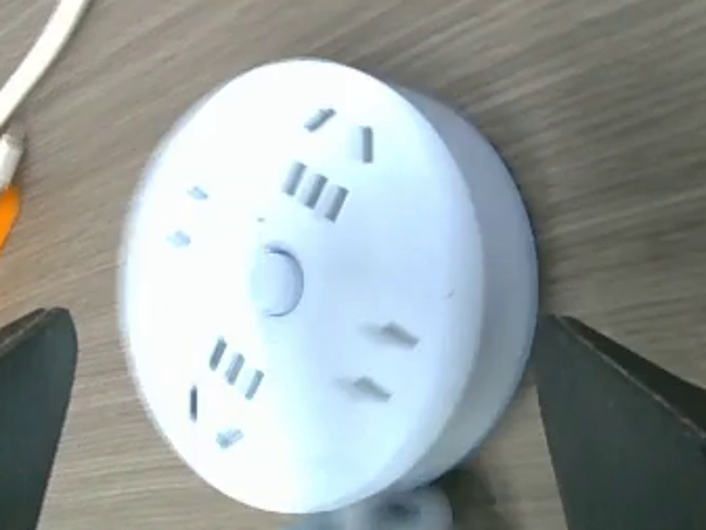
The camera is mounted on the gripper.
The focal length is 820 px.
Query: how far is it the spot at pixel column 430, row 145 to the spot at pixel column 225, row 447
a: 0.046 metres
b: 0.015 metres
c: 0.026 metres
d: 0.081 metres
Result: d
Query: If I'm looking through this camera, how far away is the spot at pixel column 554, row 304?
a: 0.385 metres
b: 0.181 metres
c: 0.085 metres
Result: b
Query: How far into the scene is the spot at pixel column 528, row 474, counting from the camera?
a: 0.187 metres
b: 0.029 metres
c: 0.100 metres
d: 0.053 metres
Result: a
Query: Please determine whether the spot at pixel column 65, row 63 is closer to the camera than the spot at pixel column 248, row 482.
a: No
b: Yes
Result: a
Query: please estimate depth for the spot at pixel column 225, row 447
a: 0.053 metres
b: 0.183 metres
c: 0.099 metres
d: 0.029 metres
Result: b
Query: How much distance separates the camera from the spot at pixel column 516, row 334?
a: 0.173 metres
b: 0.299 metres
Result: a
